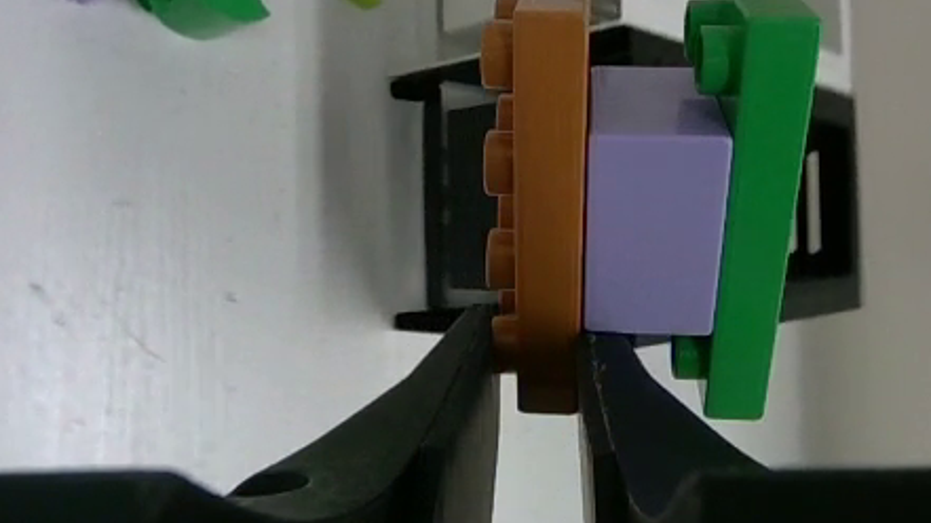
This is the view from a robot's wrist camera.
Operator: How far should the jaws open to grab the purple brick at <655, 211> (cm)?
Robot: 1.9 cm
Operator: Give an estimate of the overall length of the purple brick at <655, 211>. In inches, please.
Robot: 1.6 in
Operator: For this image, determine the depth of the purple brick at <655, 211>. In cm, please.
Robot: 11.5 cm
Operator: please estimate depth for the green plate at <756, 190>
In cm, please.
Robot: 11.4 cm
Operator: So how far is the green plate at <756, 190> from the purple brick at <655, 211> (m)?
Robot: 0.014 m
